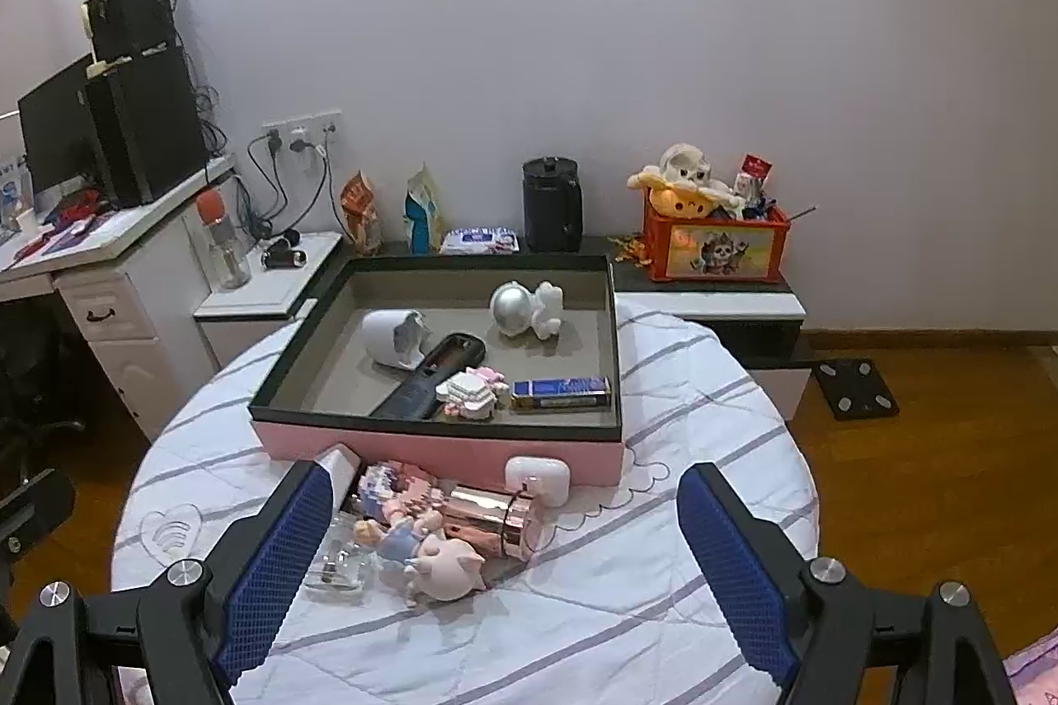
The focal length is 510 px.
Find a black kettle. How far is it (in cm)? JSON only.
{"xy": [552, 204], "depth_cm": 113.5}
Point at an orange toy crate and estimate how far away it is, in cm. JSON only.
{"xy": [712, 245], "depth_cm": 105.7}
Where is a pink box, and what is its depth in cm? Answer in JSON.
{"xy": [429, 455], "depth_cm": 34.9}
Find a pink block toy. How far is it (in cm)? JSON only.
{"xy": [467, 393], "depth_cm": 38.9}
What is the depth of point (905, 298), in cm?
131.9
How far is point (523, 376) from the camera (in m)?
0.442
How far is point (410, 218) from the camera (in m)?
1.188
